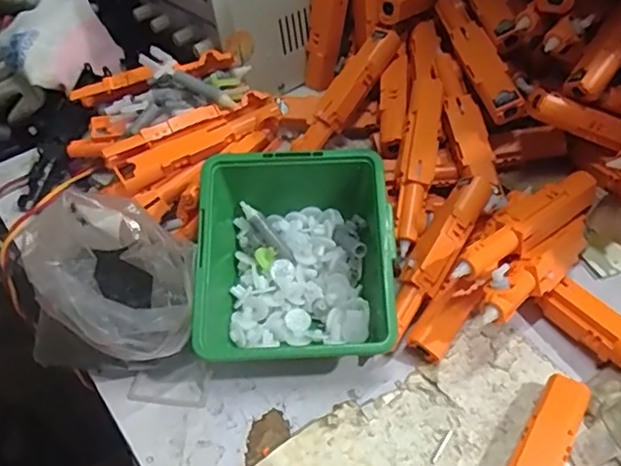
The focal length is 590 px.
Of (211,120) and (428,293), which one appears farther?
(211,120)

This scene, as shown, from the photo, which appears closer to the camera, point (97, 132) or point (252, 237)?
point (252, 237)

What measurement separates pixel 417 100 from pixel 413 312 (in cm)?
14.8

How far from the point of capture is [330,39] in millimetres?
455

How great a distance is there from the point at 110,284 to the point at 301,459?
151 millimetres

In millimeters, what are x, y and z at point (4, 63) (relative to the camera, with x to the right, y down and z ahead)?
(-245, -135, 484)

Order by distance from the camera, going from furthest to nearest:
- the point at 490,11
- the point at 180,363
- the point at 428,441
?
the point at 490,11 > the point at 180,363 > the point at 428,441

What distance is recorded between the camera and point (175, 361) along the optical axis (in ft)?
1.16

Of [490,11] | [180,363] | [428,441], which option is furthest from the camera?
[490,11]

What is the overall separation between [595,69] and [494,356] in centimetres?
18.6

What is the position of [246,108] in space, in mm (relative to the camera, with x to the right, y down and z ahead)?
(-45, -88, 417)

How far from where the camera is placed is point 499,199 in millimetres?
370

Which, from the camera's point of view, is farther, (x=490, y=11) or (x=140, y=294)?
(x=490, y=11)

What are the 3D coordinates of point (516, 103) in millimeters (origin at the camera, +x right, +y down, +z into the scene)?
(134, -84, 376)

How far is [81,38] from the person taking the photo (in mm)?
457

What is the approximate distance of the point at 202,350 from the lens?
313 millimetres

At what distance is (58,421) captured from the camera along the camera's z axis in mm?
1026

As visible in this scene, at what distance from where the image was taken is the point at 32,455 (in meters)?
1.03

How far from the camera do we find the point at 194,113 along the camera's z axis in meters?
0.40

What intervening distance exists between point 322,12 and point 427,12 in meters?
0.08

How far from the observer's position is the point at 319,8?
443 mm

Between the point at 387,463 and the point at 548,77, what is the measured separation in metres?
0.28

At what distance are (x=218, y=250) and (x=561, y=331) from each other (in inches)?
8.48
